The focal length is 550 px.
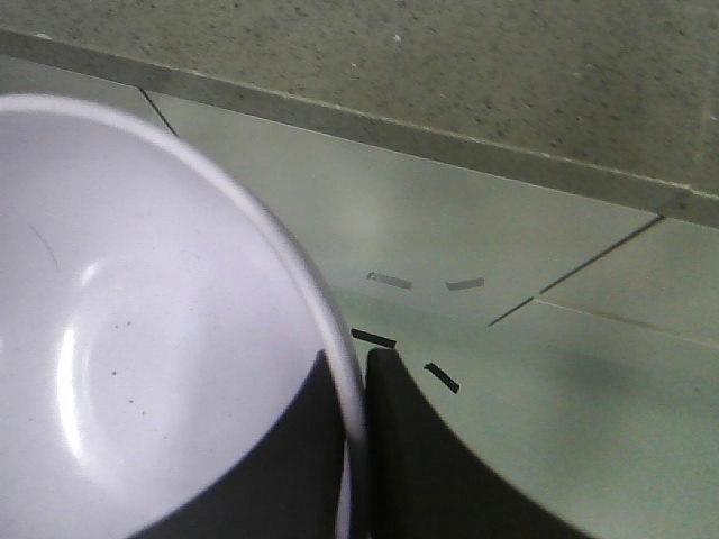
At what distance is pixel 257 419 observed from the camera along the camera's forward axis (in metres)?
0.15

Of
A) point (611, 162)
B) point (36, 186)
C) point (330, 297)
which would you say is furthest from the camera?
point (611, 162)

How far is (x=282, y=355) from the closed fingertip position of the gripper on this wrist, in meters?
0.03

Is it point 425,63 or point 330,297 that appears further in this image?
point 425,63

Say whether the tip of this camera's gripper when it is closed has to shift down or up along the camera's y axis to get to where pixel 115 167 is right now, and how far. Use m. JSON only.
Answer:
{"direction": "up", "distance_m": 0.051}

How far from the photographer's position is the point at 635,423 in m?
1.09

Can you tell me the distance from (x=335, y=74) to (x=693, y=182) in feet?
0.76

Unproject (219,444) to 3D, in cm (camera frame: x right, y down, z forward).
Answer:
(-3.8, 5.2, 15.2)

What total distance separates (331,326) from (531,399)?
3.592 feet

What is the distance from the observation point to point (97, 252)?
0.514 ft

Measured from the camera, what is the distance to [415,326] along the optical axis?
3.789 ft

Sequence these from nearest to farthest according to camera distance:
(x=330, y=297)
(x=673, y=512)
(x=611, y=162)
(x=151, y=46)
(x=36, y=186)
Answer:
(x=330, y=297) < (x=36, y=186) < (x=611, y=162) < (x=151, y=46) < (x=673, y=512)

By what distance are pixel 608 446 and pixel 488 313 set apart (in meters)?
0.39

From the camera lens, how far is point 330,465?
0.249 feet

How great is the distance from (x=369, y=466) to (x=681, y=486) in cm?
120.1

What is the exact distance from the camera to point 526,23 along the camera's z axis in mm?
370

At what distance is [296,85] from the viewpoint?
0.36 metres

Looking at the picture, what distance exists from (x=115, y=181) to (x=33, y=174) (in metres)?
0.02

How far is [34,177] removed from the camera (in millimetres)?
141

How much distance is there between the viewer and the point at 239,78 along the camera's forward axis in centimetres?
36.3

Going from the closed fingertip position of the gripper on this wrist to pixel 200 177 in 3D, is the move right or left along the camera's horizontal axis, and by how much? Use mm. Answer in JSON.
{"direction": "left", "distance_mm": 38}

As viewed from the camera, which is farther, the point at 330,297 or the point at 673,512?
the point at 673,512

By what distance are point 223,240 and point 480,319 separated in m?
0.94

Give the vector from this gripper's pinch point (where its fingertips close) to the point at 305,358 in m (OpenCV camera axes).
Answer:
(-0.014, -0.003, 0.019)

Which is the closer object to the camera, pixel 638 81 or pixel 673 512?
pixel 638 81

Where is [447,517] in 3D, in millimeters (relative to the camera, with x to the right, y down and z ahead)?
(10, 29, 62)

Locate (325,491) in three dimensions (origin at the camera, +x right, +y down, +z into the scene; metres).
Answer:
(-0.004, 0.029, 0.069)
